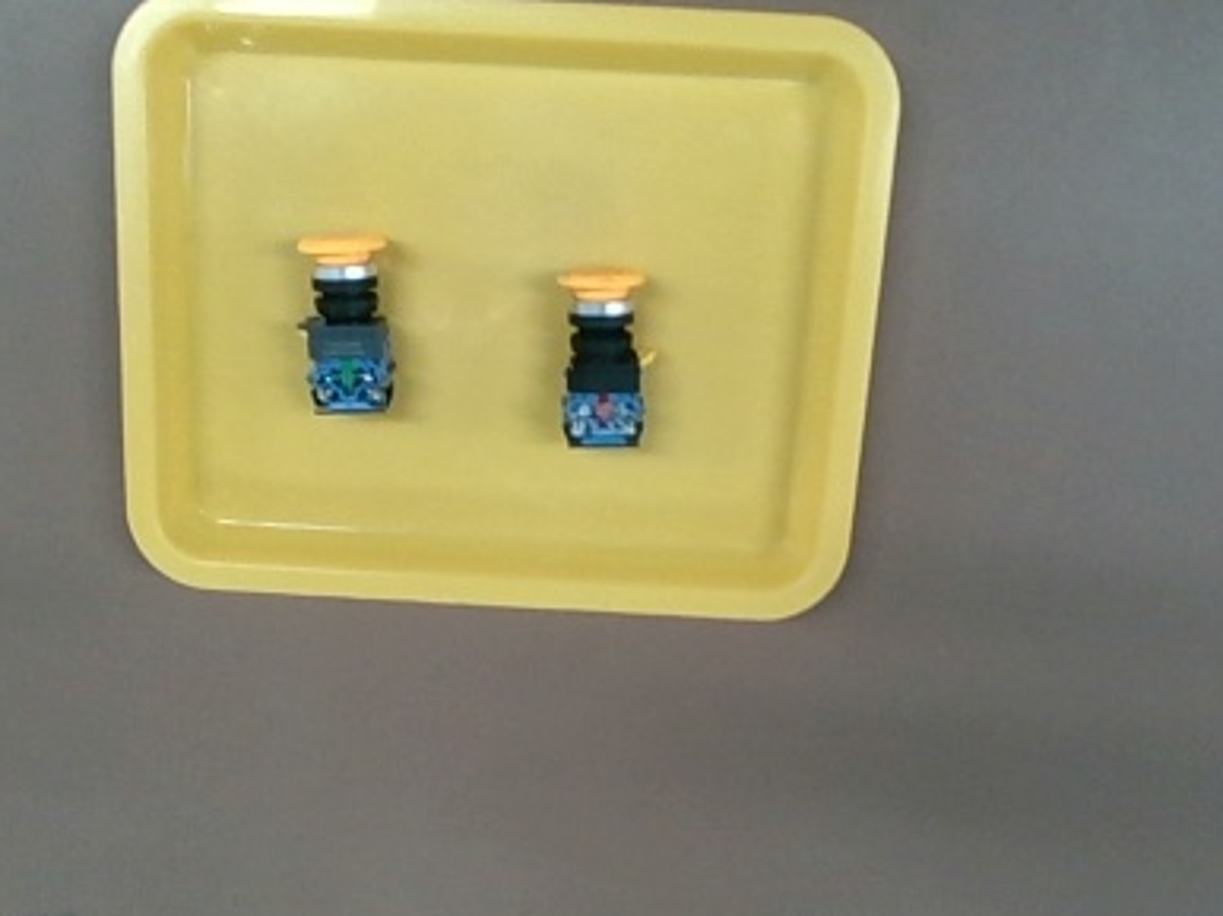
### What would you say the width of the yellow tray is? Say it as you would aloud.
Thirty-three centimetres

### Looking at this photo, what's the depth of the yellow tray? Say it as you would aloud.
Fifty-four centimetres

